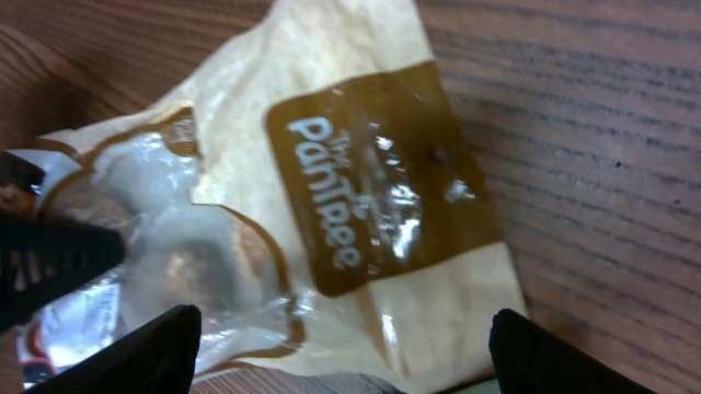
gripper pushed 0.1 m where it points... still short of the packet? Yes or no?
no
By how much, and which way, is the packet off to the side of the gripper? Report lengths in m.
left 0.025 m
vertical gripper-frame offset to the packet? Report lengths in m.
up 0.015 m
